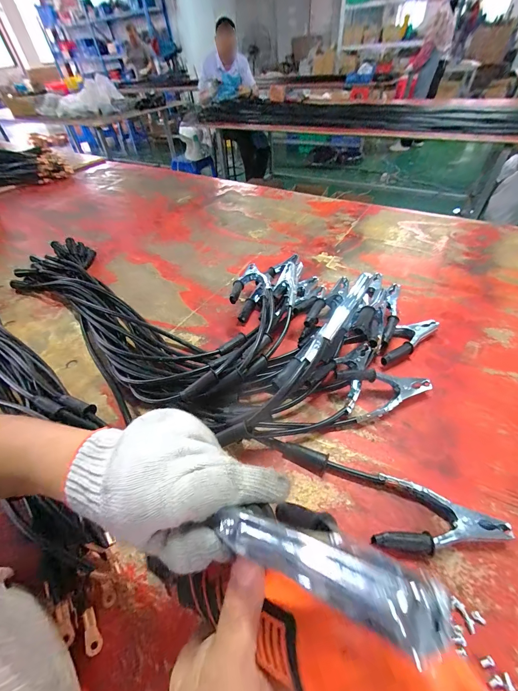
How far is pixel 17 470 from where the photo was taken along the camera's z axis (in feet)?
0.751

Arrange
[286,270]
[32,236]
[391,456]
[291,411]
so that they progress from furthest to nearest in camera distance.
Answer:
[32,236], [286,270], [291,411], [391,456]

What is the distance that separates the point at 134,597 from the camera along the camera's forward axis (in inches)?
11.96

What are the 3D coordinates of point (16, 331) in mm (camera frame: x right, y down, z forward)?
(-557, -33, 647)

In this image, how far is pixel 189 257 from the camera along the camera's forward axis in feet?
2.647

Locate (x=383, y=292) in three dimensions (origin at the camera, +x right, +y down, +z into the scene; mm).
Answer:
(240, -102, 541)

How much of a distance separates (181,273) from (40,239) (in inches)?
26.62

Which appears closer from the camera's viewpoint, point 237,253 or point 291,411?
point 291,411

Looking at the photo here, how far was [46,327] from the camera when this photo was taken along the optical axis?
2.098 ft

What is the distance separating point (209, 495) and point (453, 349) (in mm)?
532

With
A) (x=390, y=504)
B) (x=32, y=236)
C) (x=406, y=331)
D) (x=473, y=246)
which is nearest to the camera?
(x=390, y=504)

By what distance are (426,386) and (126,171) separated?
64.87 inches

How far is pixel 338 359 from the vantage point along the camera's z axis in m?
0.451

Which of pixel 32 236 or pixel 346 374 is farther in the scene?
pixel 32 236

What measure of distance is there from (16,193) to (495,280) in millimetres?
2074

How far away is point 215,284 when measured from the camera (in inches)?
27.63

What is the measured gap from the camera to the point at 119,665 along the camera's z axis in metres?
0.266

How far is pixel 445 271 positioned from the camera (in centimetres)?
69.9

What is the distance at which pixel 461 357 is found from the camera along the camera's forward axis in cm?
50.2

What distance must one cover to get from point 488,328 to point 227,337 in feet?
1.671

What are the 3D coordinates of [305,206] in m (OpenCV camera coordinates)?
(0.167, -0.499, 1.010)

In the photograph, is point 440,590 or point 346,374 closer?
point 440,590

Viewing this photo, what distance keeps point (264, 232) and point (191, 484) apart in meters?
0.879
